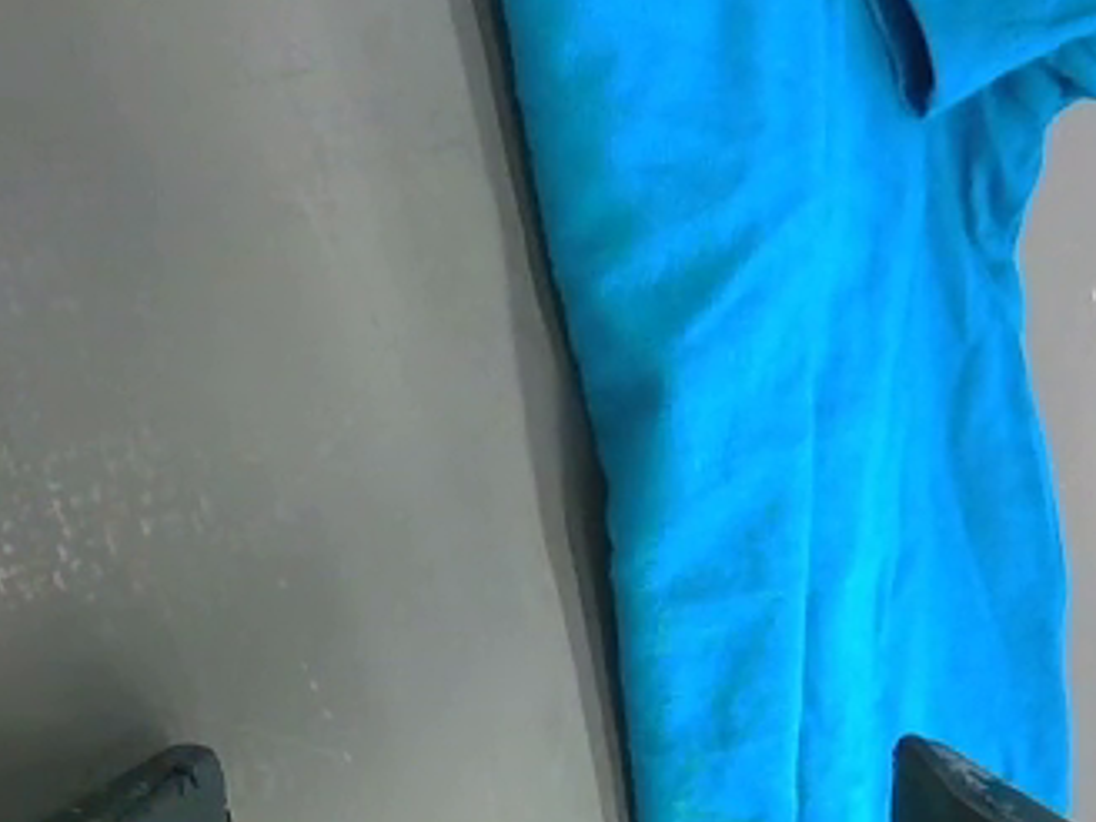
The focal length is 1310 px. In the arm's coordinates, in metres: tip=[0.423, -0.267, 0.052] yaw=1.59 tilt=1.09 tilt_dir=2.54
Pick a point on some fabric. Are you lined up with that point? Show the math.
Fabric: pixel (803, 28)
Spot straight below the gripper: (366, 743)
Gap right in the picture ≈ 0.056 m
Gap up in the picture ≈ 0.099 m
Picture right, in the arm's axes = (cos(yaw), sin(yaw)) = (cos(1.59), sin(1.59)) = (-0.019, 1.000)
Picture up, in the arm's axes = (-sin(yaw), cos(yaw)) = (-1.000, -0.019)
Move = gap right × picture right + gap up × picture up = 0.056 × (-0.019, 1.000) + 0.099 × (-1.000, -0.019) = (-0.100, 0.054) m
Goal = tip + move = (0.423, -0.267) + (-0.100, 0.054) = (0.323, -0.213) m
Distance to move = √((-0.100)² + 0.054²) = 0.114 m
Lined up (within 0.02 m)? 0.114 ≥ 0.02, so no
